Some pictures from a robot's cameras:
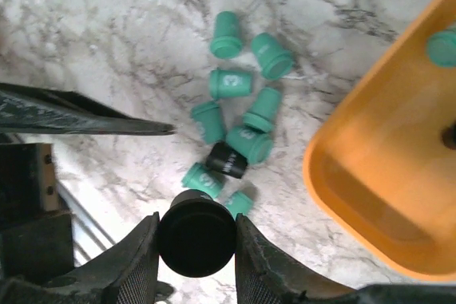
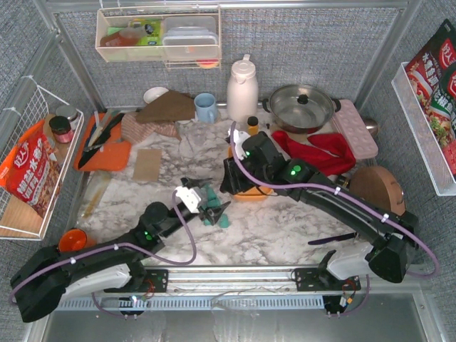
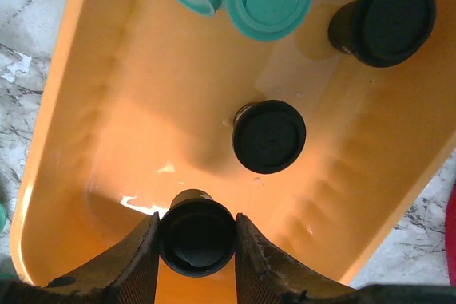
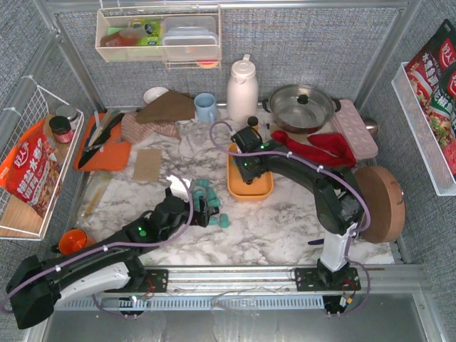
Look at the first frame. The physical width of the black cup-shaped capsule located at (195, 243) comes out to 3.5 cm.
